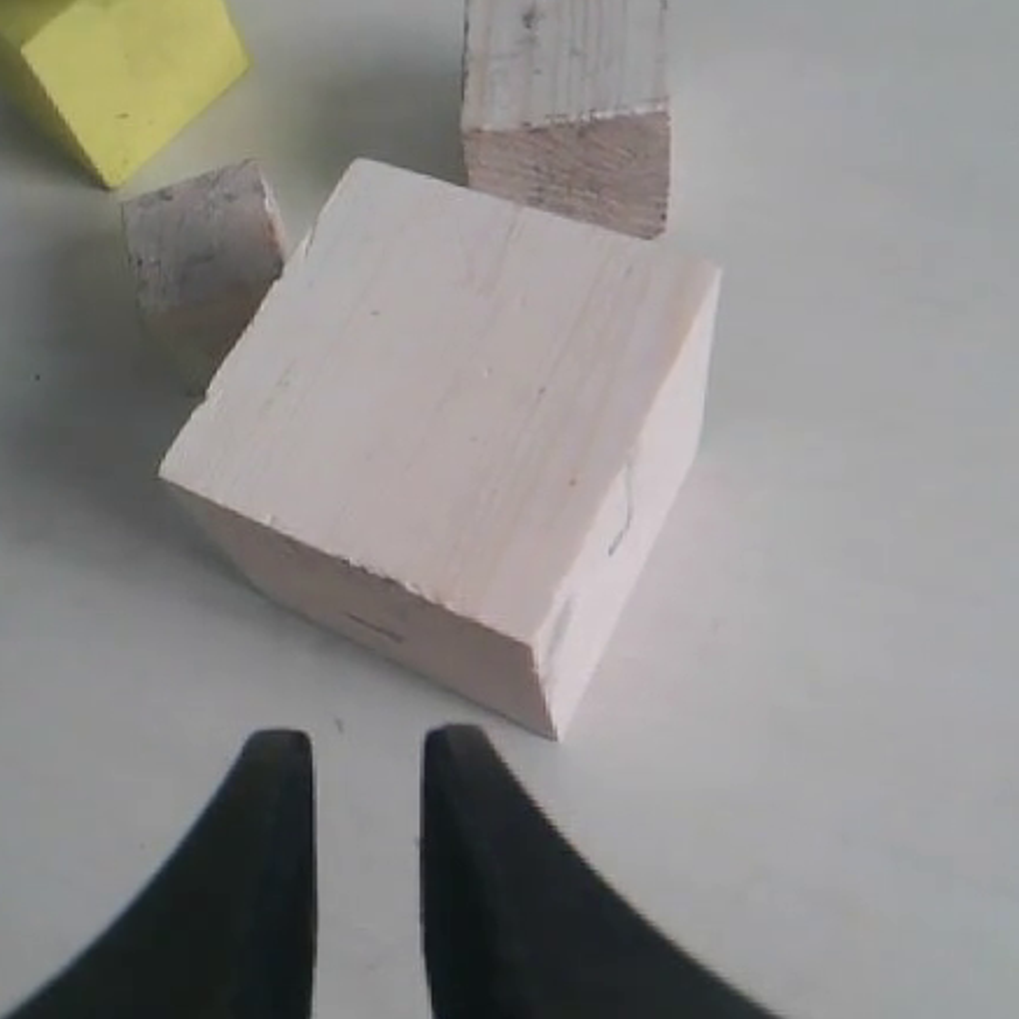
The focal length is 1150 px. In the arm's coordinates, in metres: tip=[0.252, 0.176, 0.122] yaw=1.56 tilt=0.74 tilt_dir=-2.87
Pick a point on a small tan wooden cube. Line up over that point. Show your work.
Small tan wooden cube: at (204, 236)
Spot straight below the gripper: (511, 869)
Error right in the image ~ -0.071 m
Error up in the image ~ 0.153 m
Image right, in the arm's axes = (cos(yaw), sin(yaw)) = (cos(1.56), sin(1.56)) = (0.011, 1.000)
Image up, in the arm's axes = (-sin(yaw), cos(yaw)) = (-1.000, 0.011)
Move = error right * image right + error up * image up = -0.071 * (0.011, 1.000) + 0.153 * (-1.000, 0.011) = (-0.154, -0.069) m
New position = tip + move = (0.252, 0.176) + (-0.154, -0.069) = (0.098, 0.107) m
Distance to move = sqrt((-0.154)**2 + (-0.069)**2) = 0.169 m
Lined up to begin with (within 0.02 m)? 0.169 >= 0.02, so no
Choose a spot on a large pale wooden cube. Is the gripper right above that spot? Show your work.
Large pale wooden cube: at (437, 451)
Spot straight below the gripper: (511, 869)
Error right in the image ~ -0.003 m
Error up in the image ~ 0.070 m
Image right, in the arm's axes = (cos(yaw), sin(yaw)) = (cos(1.56), sin(1.56)) = (0.011, 1.000)
Image up, in the arm's axes = (-sin(yaw), cos(yaw)) = (-1.000, 0.011)
Move = error right * image right + error up * image up = -0.003 * (0.011, 1.000) + 0.070 * (-1.000, 0.011) = (-0.070, -0.002) m
New position = tip + move = (0.252, 0.176) + (-0.070, -0.002) = (0.182, 0.174) m
Distance to move = sqrt((-0.070)**2 + (-0.002)**2) = 0.070 m
Lined up (within 0.02 m)? 0.070 >= 0.02, so no
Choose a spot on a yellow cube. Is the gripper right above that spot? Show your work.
Yellow cube: at (110, 61)
Spot straight below the gripper: (511, 869)
Error right in the image ~ -0.104 m
Error up in the image ~ 0.219 m
Image right, in the arm's axes = (cos(yaw), sin(yaw)) = (cos(1.56), sin(1.56)) = (0.011, 1.000)
Image up, in the arm's axes = (-sin(yaw), cos(yaw)) = (-1.000, 0.011)
Move = error right * image right + error up * image up = -0.104 * (0.011, 1.000) + 0.219 * (-1.000, 0.011) = (-0.220, -0.102) m
New position = tip + move = (0.252, 0.176) + (-0.220, -0.102) = (0.032, 0.074) m
Distance to move = sqrt((-0.220)**2 + (-0.102)**2) = 0.242 m
Lined up (within 0.02 m)? 0.242 >= 0.02, so no
